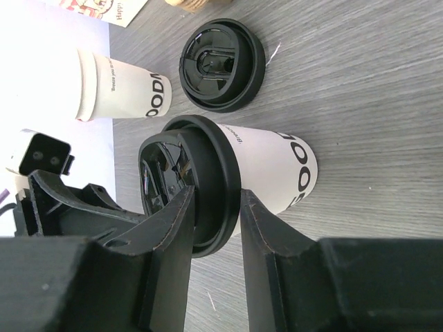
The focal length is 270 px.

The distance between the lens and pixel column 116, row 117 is 35.9 centimetres.
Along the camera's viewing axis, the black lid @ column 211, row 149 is 14.5 centimetres out.
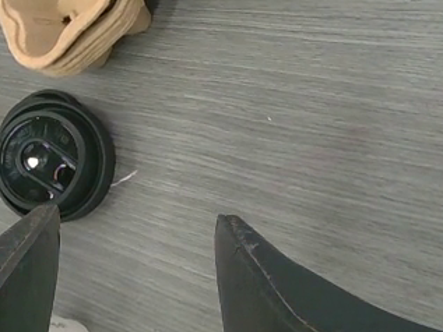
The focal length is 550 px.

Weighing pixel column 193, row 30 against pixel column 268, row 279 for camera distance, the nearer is pixel column 268, row 279.
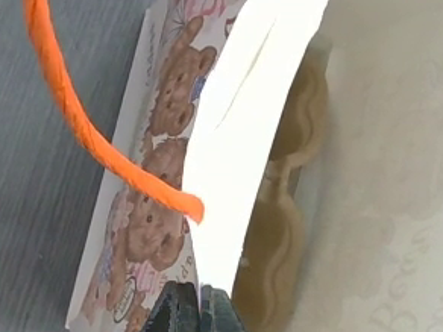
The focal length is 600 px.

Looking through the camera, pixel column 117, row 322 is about 23.5 centimetres away.
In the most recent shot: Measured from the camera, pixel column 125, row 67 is 38.8 centimetres away.
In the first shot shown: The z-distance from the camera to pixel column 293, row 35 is 23.7 centimetres.
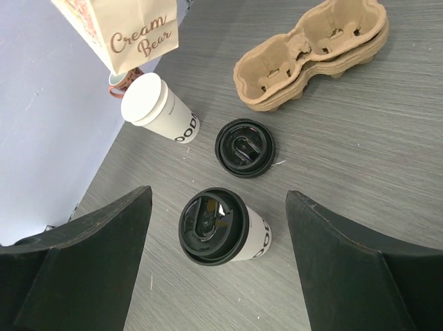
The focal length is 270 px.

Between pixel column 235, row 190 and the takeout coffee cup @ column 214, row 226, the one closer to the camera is the takeout coffee cup @ column 214, row 226.
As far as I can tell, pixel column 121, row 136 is 65.5 centimetres from the camera.
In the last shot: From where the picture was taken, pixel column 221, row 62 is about 55.3 centimetres away.
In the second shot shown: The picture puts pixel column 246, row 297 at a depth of 10.7 centimetres.
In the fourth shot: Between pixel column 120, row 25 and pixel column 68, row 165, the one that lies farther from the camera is pixel column 68, row 165.
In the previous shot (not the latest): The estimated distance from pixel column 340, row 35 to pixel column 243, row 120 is 21.3 centimetres.
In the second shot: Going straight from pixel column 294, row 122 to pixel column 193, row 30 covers 10.1 centimetres.
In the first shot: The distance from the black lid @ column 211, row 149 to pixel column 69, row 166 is 21.1 centimetres.
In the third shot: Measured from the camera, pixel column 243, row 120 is 14.7 centimetres away.
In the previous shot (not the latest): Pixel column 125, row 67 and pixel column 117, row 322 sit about 19.8 centimetres from each other.
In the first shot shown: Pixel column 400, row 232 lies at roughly 18.1 centimetres from the camera.
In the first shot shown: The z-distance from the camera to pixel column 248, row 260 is 10.8 centimetres.
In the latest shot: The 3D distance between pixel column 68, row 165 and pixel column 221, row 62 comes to 46.0 centimetres.
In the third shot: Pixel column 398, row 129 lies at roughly 29.6 centimetres from the camera.
